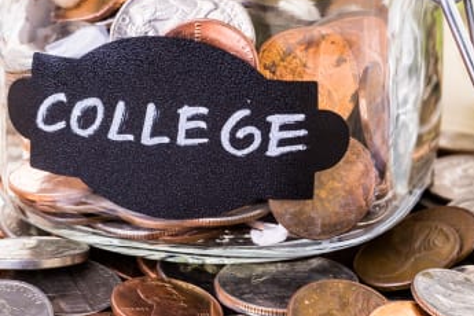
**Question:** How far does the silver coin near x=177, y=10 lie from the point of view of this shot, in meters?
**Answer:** Estimated at 0.366 meters.

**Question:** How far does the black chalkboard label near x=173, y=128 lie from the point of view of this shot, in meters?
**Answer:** Estimated at 0.368 meters.

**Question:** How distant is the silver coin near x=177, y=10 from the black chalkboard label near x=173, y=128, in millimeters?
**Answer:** My estimate is 21 millimeters.

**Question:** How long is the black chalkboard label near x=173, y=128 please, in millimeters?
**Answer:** Best guess, 60 millimeters.

